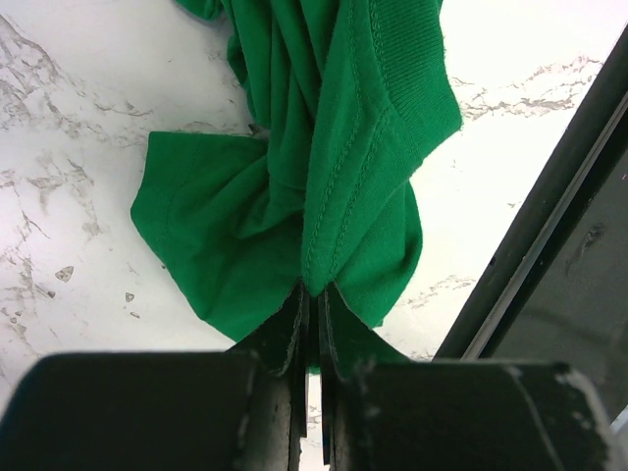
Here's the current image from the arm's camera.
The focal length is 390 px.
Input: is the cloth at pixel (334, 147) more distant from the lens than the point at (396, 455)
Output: yep
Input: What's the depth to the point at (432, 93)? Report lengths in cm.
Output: approx. 12.3 cm
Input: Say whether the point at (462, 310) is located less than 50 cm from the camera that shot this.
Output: yep
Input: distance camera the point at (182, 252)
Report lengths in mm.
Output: approx. 175 mm
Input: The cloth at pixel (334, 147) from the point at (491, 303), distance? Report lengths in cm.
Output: approx. 16.2 cm
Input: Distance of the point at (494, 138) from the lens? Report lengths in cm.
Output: approx. 19.0 cm
